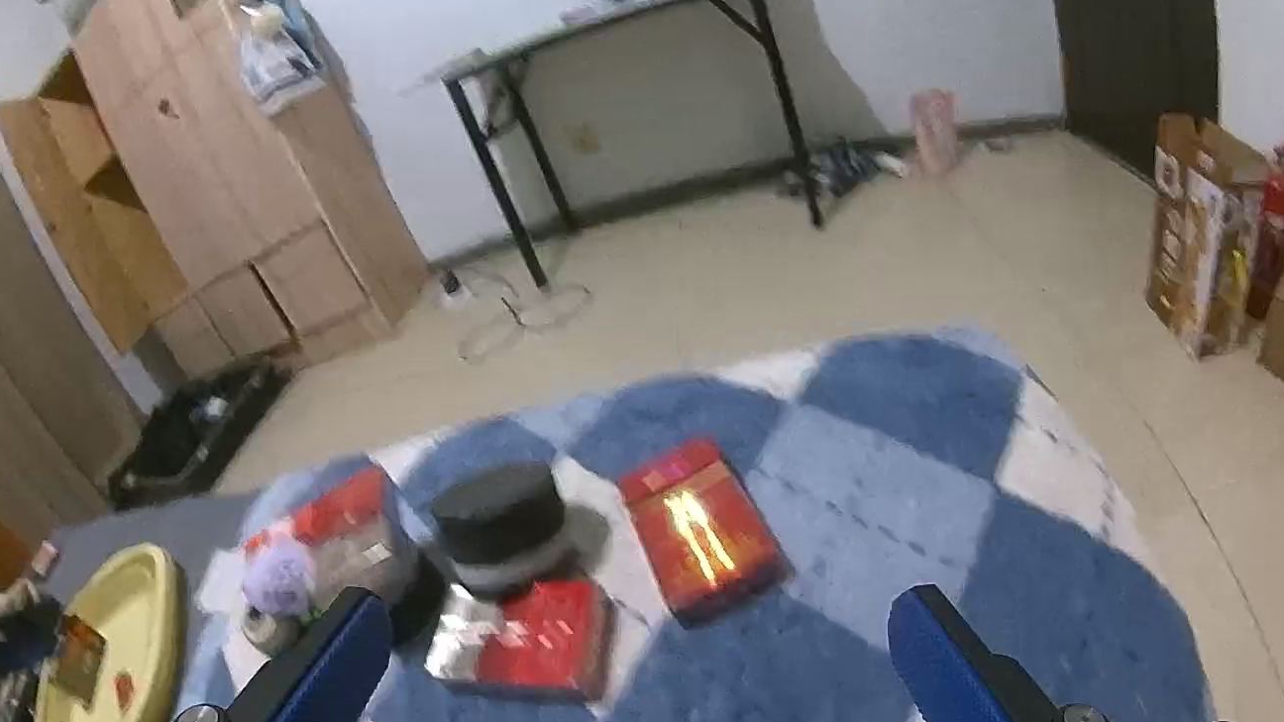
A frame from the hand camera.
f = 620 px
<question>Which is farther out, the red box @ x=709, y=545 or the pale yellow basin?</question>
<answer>pale yellow basin</answer>
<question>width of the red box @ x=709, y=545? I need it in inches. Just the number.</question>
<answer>2.2</answer>
